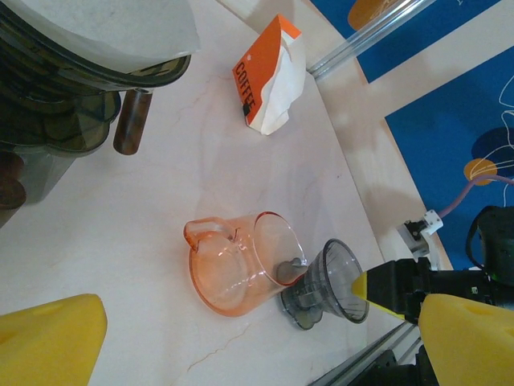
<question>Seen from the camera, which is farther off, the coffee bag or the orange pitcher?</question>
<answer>The coffee bag.</answer>
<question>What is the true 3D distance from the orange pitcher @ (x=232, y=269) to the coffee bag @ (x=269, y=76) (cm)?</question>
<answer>32.5 cm.</answer>
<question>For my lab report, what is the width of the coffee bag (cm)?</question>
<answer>15.5 cm.</answer>
